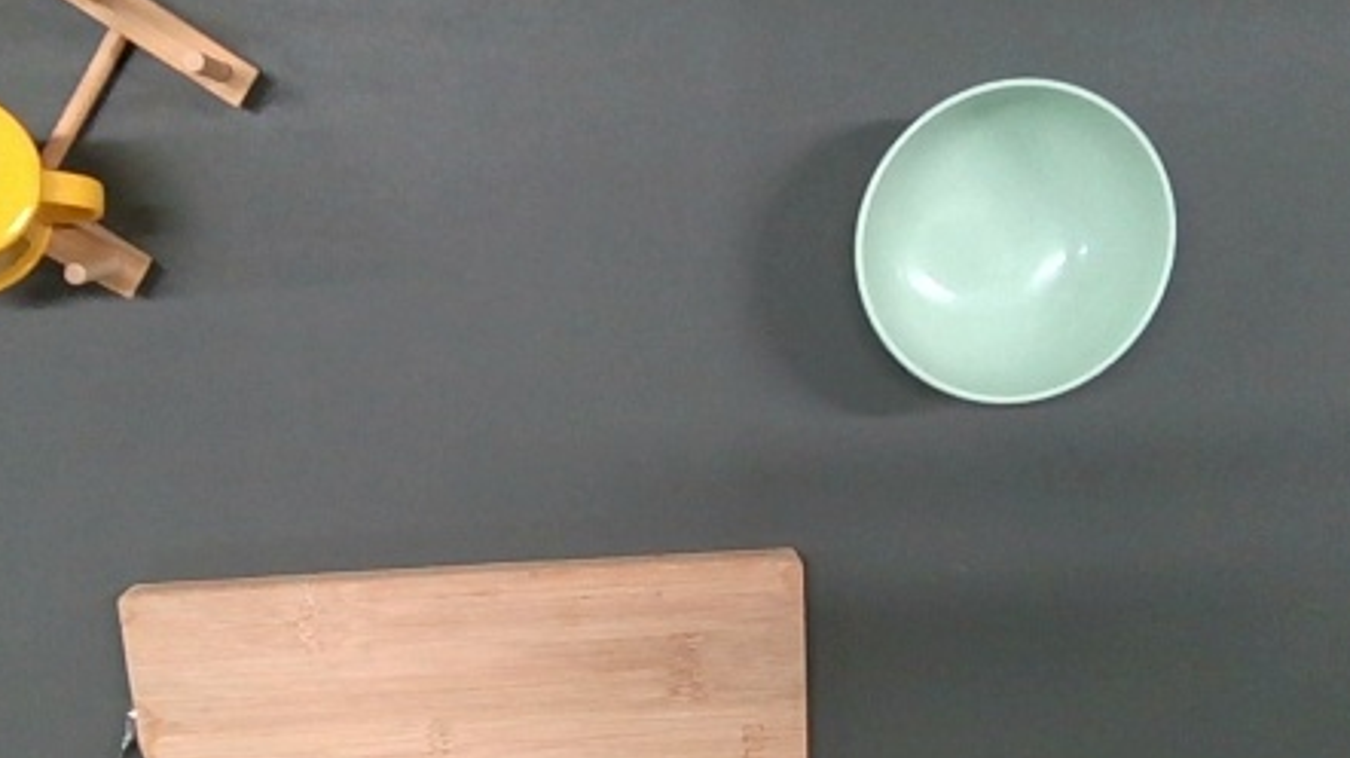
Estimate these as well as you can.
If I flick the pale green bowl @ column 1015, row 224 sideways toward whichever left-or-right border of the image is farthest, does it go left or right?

Left

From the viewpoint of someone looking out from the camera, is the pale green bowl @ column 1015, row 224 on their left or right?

Right

